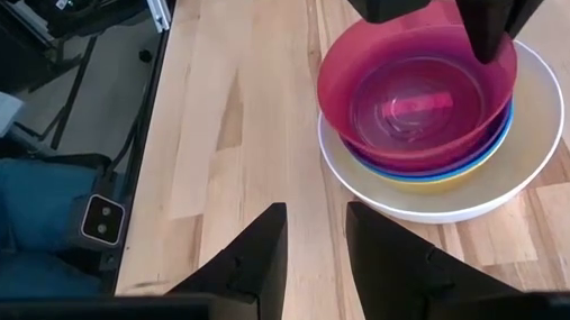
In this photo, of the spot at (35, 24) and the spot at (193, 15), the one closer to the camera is the spot at (193, 15).
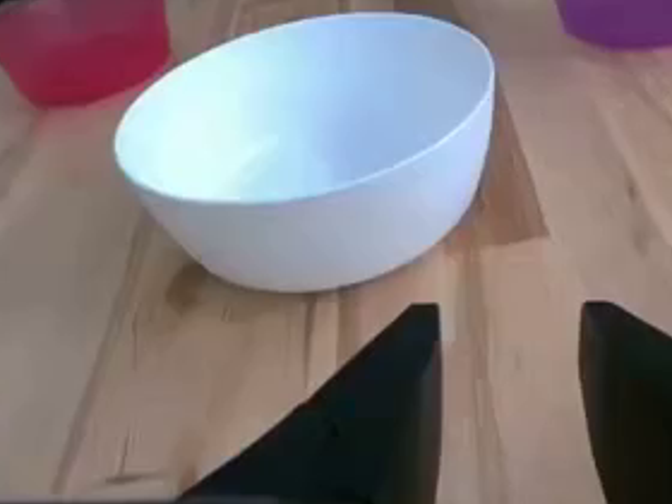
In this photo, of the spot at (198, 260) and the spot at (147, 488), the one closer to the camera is the spot at (147, 488).
